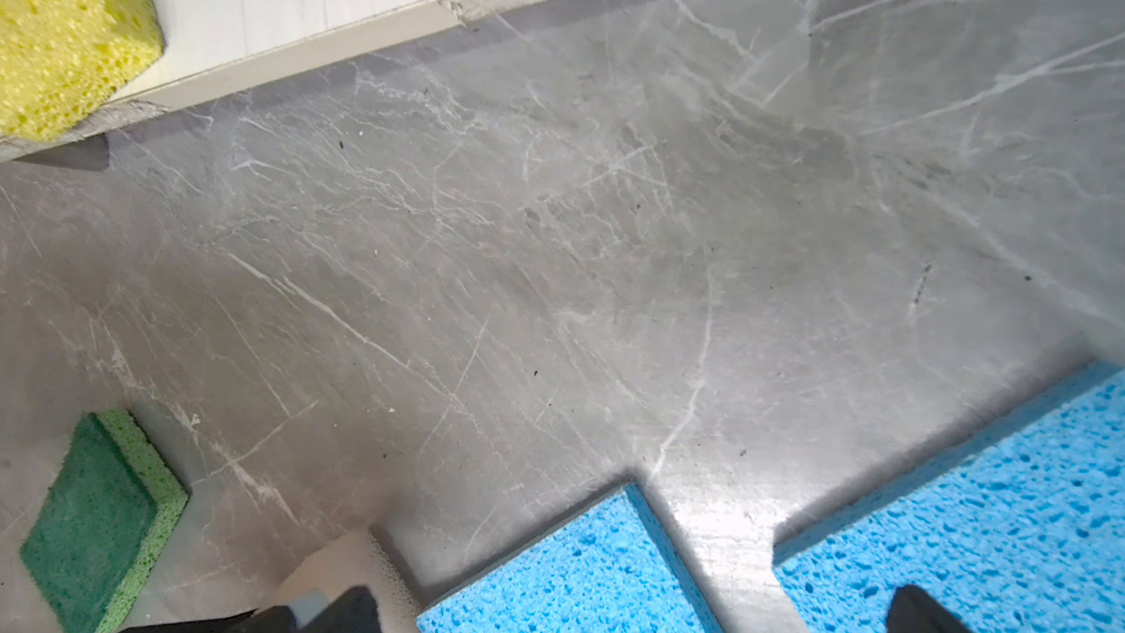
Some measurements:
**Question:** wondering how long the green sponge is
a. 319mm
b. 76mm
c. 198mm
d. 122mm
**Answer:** d

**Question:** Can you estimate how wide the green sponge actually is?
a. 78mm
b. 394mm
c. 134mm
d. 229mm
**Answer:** a

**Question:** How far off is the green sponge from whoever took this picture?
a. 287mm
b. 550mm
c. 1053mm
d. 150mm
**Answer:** a

